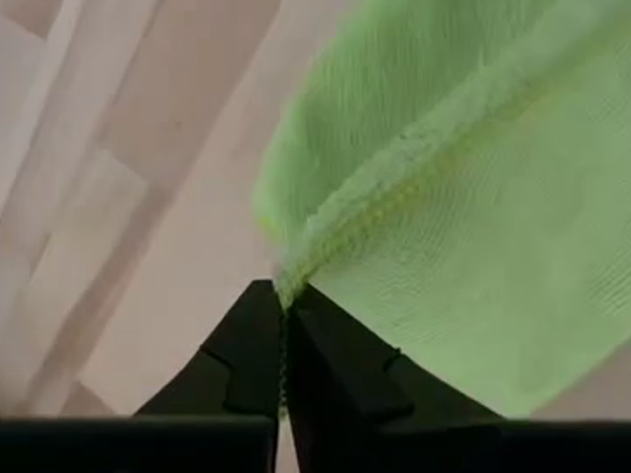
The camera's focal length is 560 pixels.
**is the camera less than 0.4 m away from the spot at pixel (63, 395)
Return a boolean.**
true

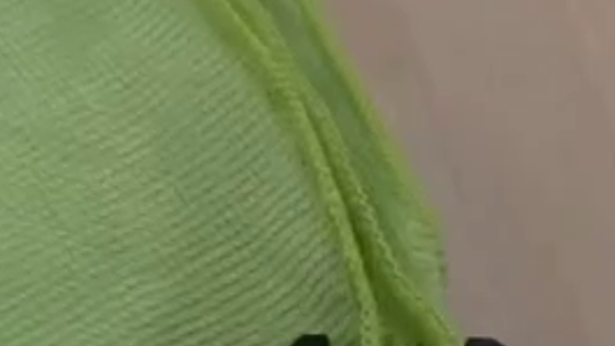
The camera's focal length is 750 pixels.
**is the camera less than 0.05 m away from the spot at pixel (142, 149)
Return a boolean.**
false

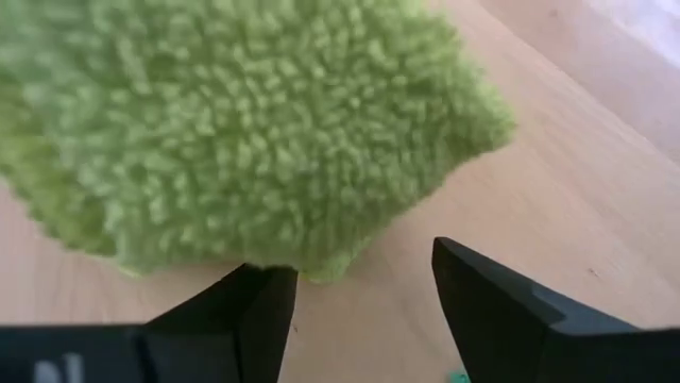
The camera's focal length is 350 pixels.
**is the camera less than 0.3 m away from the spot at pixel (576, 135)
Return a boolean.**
true

